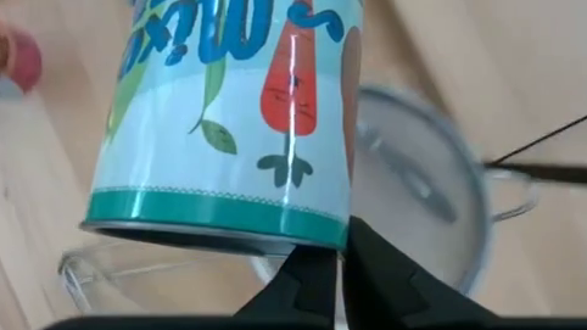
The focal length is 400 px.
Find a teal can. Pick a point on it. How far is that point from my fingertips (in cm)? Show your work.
Where the fingertips would meet: at (332, 245), depth ≈ 10.9 cm
Teal can: at (234, 93), depth ≈ 7.9 cm
Ahead = object depth − fingertip depth = 7.9 − 10.9 = -3.0 cm
Right of the fingertips ≈ -2.3 cm
Down from the fingertips ≈ -3.5 cm
Total distance = √(ahead² + right² + down²) = √((-3.0)² + (-2.3)² + (-3.5)²) = 5.2 cm
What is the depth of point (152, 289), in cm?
33.1
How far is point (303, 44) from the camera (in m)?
0.086
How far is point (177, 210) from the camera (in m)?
0.075
